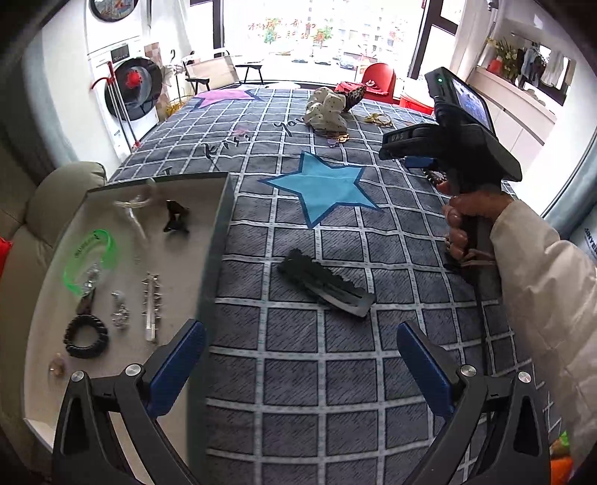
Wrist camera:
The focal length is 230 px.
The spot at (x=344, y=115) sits 15.1 in from the camera.
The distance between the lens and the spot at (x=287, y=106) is 15.5 in.
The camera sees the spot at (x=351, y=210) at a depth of 9.2 in.
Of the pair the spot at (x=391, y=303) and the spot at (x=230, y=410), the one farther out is the spot at (x=391, y=303).
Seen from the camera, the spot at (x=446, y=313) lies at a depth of 6.9 in.
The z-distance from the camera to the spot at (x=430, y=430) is 4.6 in.
